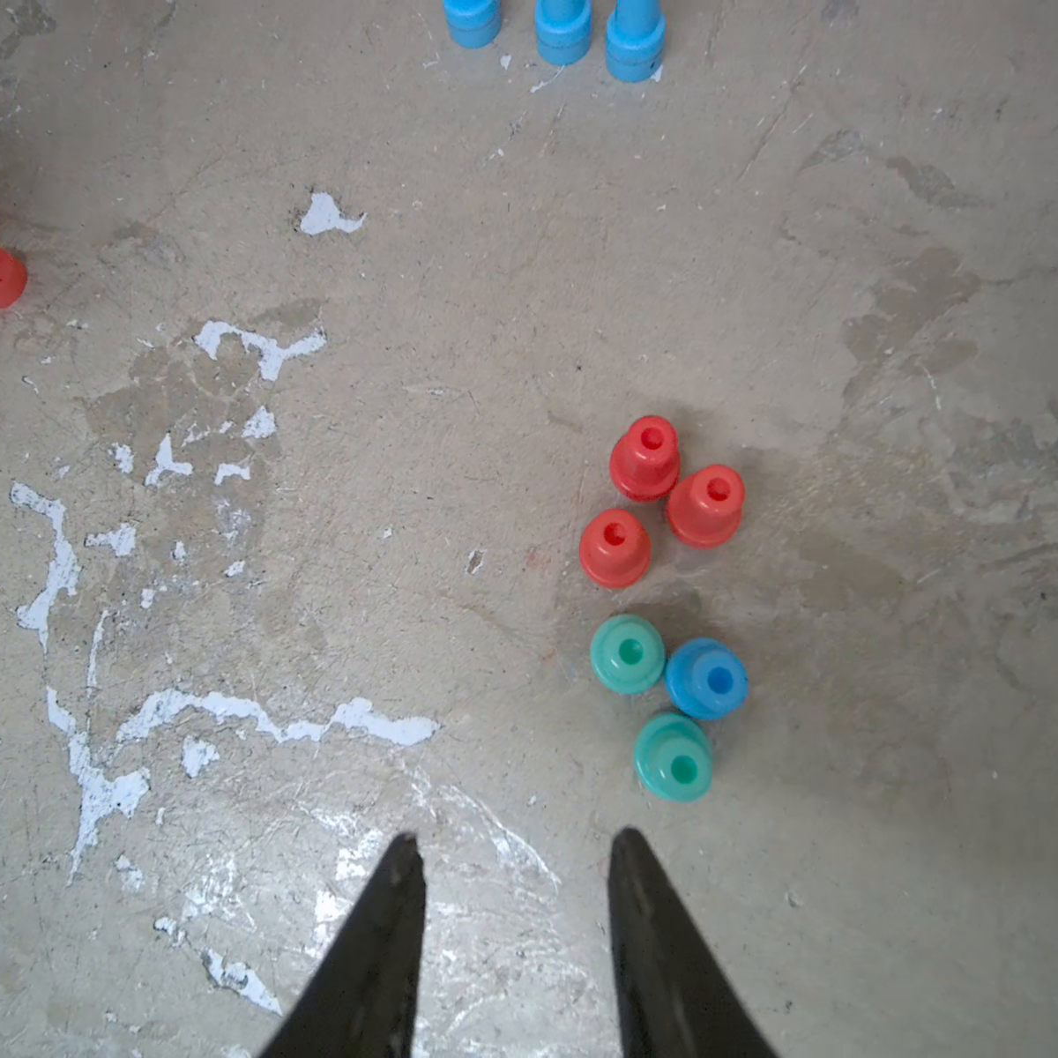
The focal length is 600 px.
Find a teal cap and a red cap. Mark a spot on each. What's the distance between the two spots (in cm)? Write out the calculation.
Teal cap: at (629, 655), depth ≈ 19.1 cm
Red cap: at (647, 453), depth ≈ 20.1 cm
Offset across the image ≈ 6.2 cm
Depth offset = 20.1 - 19.1 = 1.0 cm
Distance = sqrt(offset across the image^2 + depth offset^2) = sqrt(6.2^2 + 1.0^2) = 6.3 cm
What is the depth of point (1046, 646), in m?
0.21
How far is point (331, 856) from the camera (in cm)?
21.9
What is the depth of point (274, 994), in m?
0.21
